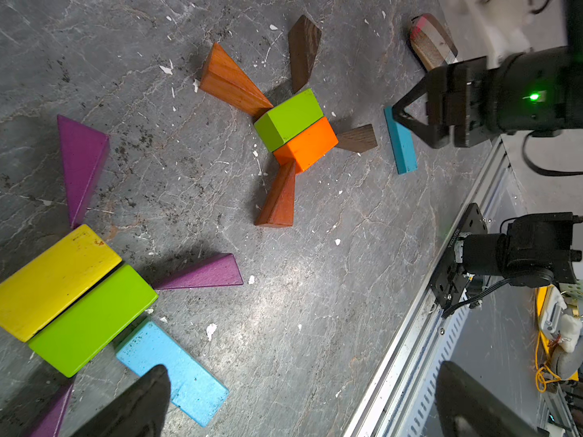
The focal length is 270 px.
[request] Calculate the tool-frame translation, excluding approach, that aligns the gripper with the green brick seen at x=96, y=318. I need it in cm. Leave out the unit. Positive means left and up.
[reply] 12.3, -2.8
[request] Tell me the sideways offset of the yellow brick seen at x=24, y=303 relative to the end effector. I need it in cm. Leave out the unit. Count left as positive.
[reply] 14.9
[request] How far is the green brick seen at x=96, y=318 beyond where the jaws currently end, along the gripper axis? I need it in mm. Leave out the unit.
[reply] 59
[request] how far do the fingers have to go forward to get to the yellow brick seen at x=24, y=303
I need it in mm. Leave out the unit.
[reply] 50
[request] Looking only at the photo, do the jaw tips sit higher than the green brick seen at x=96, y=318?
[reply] no
